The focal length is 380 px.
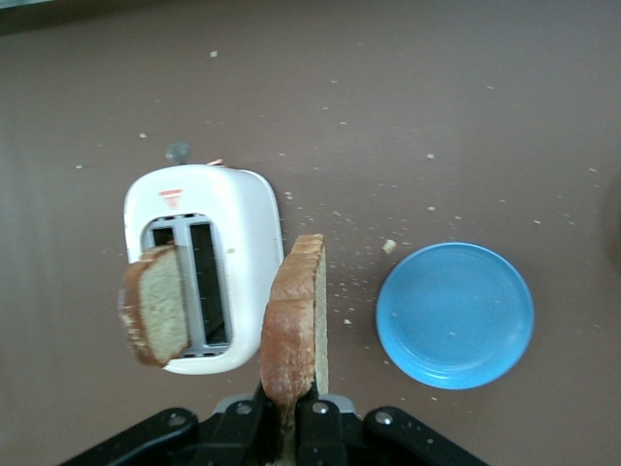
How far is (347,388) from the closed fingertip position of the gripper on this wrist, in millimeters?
415

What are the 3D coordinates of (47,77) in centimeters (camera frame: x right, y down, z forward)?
(-39.7, -23.8, 55.5)

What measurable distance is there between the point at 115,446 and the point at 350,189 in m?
0.447

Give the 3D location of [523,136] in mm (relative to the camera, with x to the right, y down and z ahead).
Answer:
(271, -130, 481)

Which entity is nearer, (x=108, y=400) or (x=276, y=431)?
(x=276, y=431)

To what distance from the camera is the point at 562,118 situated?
1.554 feet

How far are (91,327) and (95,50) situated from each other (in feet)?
1.369

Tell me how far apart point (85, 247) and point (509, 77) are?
2.126ft

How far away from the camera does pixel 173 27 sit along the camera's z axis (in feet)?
1.722

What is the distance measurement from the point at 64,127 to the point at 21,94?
8.3cm

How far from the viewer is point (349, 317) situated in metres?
0.534

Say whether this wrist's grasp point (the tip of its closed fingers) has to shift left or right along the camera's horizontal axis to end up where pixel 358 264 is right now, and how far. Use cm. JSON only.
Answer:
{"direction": "right", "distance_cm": 7.3}

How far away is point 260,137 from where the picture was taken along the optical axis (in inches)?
20.64

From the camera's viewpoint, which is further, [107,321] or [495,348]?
[107,321]

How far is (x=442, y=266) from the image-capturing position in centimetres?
50.1

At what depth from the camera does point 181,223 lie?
385 mm

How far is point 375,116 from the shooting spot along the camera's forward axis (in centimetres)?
50.2

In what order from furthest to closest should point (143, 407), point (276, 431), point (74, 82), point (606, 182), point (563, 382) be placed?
point (143, 407)
point (74, 82)
point (563, 382)
point (606, 182)
point (276, 431)

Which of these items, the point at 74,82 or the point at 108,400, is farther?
the point at 108,400

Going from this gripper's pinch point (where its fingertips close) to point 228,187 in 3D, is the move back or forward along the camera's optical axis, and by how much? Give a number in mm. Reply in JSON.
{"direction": "forward", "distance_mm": 214}

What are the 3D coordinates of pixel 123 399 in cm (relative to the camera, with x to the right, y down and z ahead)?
(-30.3, 25.9, 59.4)

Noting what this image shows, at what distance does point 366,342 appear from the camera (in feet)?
1.752

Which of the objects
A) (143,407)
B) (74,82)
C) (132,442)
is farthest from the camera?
(143,407)

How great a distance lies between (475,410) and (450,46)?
1.620 ft

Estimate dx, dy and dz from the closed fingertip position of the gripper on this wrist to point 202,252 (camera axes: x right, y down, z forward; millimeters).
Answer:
(-107, -46, 232)

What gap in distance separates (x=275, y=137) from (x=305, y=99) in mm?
65

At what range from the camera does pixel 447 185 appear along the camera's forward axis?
49.9cm
